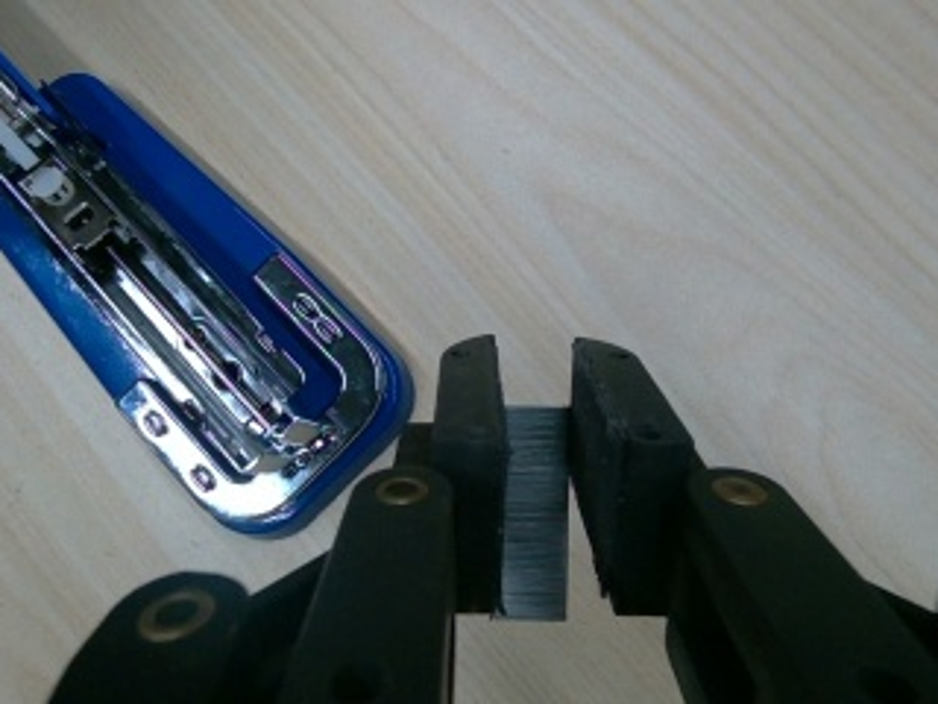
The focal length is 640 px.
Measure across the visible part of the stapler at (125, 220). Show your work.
Real size ≈ 5.0 cm
Opposite edges: (44, 300), (186, 161)
Size in the image = √((186 − 44)² + (300 − 161)²) = 199 px
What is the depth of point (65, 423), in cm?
16.4
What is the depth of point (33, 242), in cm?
16.0
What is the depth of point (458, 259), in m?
0.17
